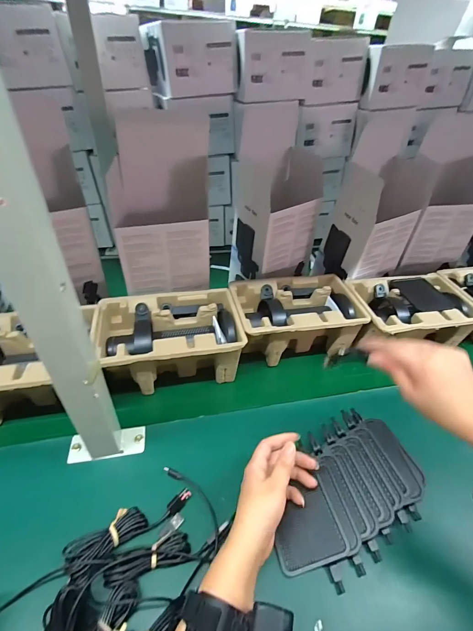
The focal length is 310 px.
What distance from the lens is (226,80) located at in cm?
64.5

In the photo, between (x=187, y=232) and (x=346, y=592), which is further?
(x=187, y=232)

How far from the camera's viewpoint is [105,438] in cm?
39.0

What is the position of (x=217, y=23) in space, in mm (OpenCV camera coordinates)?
(-36, -559, 592)

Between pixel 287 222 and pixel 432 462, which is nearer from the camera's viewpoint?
pixel 432 462

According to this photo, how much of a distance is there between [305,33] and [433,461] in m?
0.816

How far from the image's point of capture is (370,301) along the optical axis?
0.626m

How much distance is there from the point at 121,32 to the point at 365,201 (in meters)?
0.568

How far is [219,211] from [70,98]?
1.272ft

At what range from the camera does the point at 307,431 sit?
45.4 centimetres

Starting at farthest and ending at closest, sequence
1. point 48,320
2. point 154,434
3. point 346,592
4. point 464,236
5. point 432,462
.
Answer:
point 464,236
point 154,434
point 432,462
point 346,592
point 48,320

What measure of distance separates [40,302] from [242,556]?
299mm

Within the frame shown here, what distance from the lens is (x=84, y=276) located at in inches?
22.68

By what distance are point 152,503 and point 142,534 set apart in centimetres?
16.2

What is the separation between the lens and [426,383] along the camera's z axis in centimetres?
32.2

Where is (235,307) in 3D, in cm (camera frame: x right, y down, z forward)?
(-0.1, -1.3, 52.7)

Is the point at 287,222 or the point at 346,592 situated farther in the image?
the point at 287,222

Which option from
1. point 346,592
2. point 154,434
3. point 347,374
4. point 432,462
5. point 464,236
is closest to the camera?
point 346,592

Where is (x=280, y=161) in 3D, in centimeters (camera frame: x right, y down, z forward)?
(9.0, -31.7, 63.6)

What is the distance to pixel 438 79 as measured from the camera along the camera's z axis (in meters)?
0.756

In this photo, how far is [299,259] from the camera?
683mm

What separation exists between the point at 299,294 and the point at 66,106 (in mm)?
612

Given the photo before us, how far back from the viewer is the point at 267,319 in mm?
514
